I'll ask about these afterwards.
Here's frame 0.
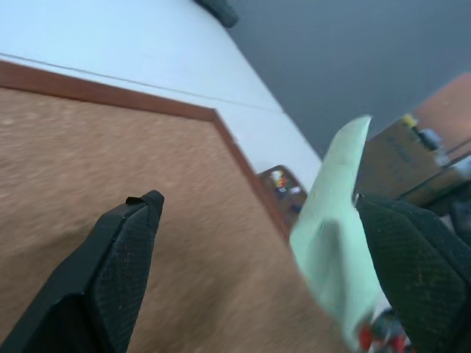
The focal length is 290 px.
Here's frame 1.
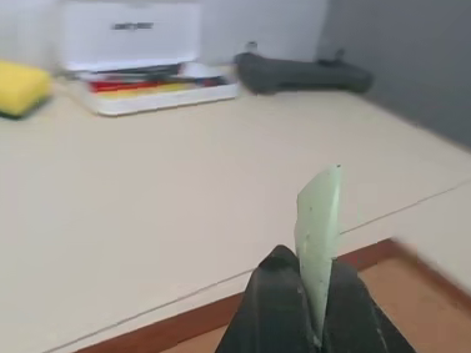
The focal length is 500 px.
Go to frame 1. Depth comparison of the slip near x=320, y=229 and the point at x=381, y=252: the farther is the point at x=381, y=252.
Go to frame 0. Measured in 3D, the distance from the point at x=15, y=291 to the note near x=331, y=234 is 12cm.
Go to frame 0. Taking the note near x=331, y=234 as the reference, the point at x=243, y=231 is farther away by 9cm.
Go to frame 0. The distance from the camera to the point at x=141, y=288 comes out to 8cm.
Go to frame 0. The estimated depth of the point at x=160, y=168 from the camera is 19cm.
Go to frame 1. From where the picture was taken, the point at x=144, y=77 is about 62cm away.
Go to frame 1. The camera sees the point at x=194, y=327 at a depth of 27cm.
